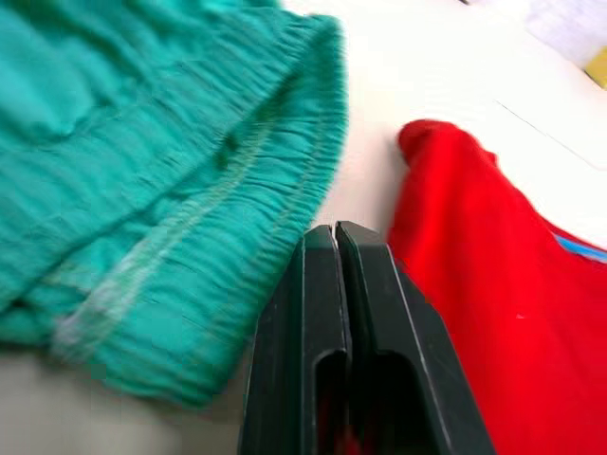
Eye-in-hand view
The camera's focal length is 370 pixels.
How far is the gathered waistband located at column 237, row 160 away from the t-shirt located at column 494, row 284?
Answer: about 0.083 metres
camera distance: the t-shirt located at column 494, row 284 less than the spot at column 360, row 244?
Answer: nope
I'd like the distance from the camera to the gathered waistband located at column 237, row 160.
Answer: about 0.107 metres
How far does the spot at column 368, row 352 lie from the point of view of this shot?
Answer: about 0.055 metres
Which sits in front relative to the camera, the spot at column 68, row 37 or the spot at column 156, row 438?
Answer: the spot at column 156, row 438
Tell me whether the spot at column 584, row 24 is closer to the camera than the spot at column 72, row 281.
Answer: nope
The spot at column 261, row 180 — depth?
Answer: about 0.104 metres
